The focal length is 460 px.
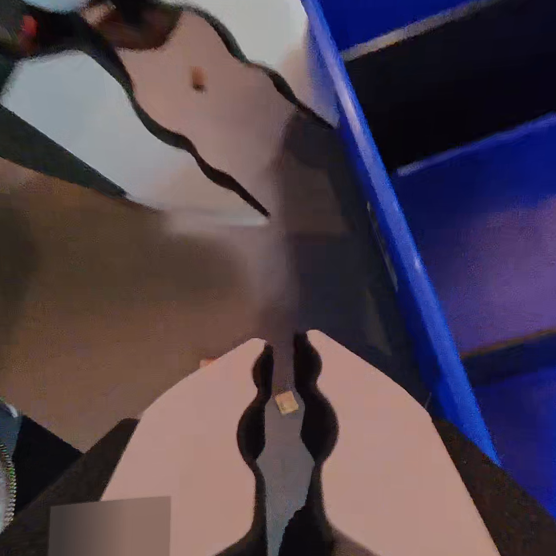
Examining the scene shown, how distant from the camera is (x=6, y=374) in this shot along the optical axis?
0.617ft

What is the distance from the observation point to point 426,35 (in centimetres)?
18.4

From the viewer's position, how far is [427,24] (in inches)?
7.19

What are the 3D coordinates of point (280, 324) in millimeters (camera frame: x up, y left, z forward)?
(-24, -1, 212)

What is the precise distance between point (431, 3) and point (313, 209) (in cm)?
12.8

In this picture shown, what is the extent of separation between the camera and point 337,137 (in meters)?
0.269

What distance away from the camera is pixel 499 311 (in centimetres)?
20.9

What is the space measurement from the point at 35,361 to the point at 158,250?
0.073 metres

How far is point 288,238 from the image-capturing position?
0.235 meters

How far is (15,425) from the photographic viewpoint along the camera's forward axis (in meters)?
0.314

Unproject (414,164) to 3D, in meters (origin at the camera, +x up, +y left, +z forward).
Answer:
(0.052, -0.068, 0.245)

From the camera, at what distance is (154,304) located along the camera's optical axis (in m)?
0.211

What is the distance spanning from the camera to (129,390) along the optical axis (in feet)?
0.623

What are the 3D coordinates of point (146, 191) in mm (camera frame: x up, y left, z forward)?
(27, 45, 168)

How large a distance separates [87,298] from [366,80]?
14.4cm
